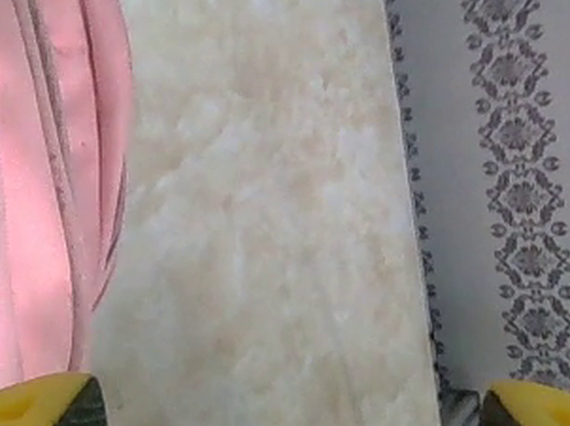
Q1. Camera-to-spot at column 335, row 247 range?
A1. approximately 0.55 m

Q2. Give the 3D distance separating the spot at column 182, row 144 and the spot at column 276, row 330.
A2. approximately 0.14 m

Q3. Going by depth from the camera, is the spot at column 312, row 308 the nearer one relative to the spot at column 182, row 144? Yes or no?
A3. no

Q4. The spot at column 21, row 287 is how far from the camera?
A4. approximately 0.20 m

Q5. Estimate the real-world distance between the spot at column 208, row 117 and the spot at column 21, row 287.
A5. approximately 0.24 m

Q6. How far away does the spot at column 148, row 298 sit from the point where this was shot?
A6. approximately 0.39 m

